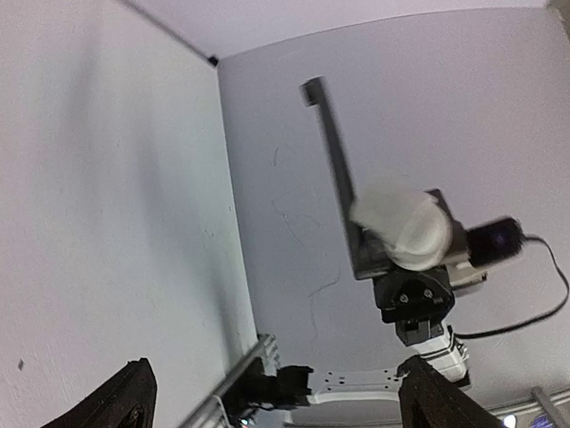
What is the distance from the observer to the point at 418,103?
0.687m

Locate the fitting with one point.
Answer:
(409, 225)

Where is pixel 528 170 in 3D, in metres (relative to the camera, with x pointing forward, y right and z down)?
(0.617, 0.574, -0.101)

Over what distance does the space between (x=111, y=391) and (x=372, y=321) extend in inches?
29.33

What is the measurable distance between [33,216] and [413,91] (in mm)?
759

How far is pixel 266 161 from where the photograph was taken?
2.588 feet

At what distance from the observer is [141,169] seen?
460 millimetres

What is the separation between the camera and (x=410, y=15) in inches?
26.61

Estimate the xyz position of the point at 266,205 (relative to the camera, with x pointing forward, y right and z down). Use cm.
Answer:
(79.3, -4.4, -2.1)

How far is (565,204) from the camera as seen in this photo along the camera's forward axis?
1.935 feet

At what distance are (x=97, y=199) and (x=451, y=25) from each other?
2.773ft

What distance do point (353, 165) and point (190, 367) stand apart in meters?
0.545

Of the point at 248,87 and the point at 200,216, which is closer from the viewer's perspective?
the point at 200,216

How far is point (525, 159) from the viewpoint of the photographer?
2.029 ft

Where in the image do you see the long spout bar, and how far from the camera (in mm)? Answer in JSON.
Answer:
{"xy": [332, 153], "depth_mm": 256}

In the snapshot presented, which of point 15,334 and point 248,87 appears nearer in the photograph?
point 15,334

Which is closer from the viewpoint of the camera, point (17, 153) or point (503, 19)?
point (17, 153)

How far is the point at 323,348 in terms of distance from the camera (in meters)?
0.770

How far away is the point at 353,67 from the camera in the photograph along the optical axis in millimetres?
723
